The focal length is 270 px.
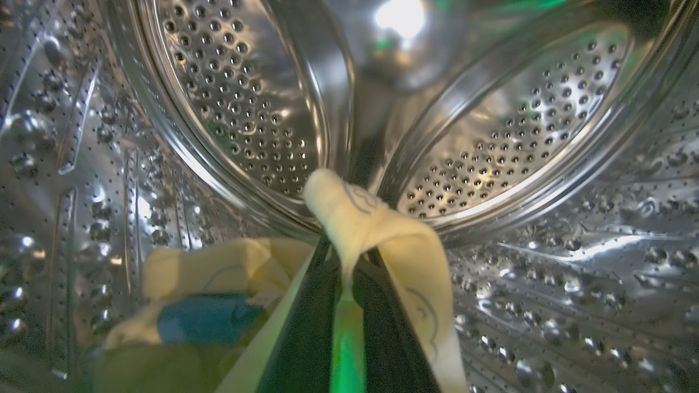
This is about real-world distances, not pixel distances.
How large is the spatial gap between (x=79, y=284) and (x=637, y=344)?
285 millimetres

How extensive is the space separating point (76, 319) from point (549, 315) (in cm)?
26.2

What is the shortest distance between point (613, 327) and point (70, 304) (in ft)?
0.918

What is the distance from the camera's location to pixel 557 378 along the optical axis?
0.483 feet

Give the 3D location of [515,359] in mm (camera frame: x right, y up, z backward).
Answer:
(107, -109, -167)

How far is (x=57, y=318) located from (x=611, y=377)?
0.877 feet

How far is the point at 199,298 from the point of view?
0.114 m

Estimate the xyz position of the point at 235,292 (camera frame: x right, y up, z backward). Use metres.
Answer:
(-0.053, -0.047, -0.123)

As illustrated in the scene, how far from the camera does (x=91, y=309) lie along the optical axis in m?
0.117

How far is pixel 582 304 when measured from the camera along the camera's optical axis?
6.47 inches

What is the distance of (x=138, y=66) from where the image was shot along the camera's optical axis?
7.30 inches

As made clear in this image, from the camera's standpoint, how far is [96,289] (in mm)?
124

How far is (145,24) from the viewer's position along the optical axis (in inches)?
7.01

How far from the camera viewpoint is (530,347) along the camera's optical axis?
0.167 m
